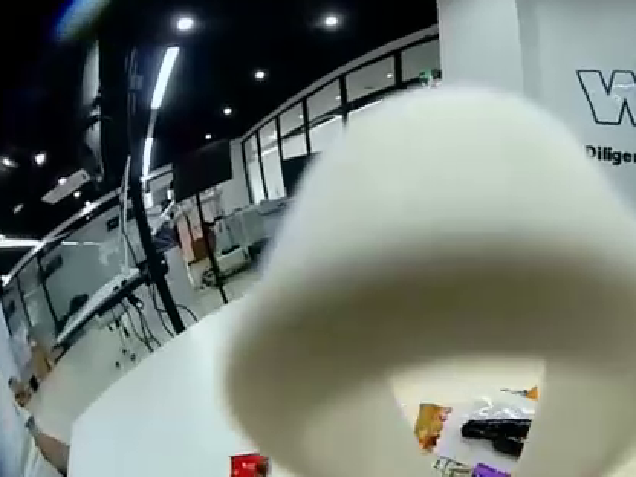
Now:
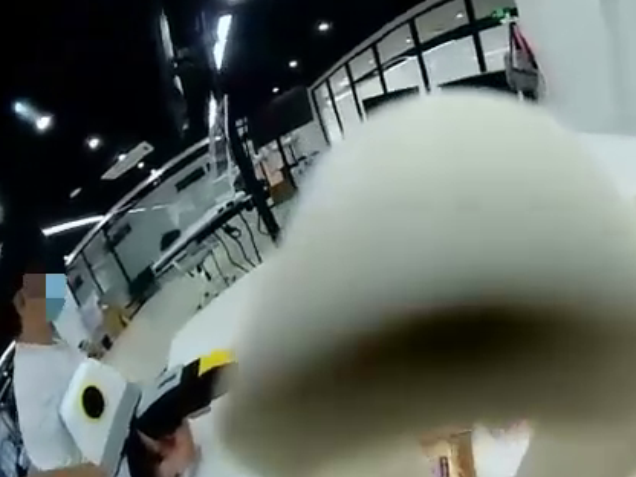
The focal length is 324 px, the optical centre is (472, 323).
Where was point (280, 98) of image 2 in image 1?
[206, 149]
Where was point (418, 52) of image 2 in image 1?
[344, 111]
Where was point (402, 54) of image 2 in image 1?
[330, 112]
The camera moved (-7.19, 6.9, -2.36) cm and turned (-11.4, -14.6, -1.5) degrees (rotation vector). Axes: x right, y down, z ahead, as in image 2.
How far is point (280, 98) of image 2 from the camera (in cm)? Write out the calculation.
In image 1: (206, 149)
Lens distortion: too large to triangulate
Estimated depth ≈ 169.5 cm
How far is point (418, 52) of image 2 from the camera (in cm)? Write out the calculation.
In image 1: (344, 111)
Lens distortion: too large to triangulate
Estimated depth ≈ 296.7 cm
